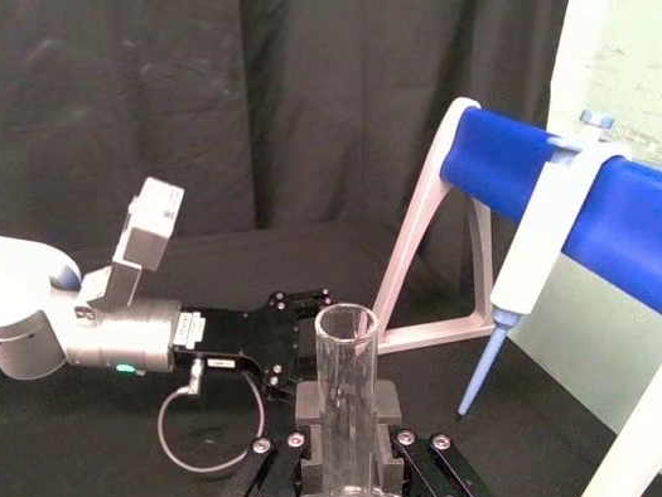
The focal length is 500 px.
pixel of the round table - Not in this picture
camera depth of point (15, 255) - 378 mm
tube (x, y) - (346, 367)
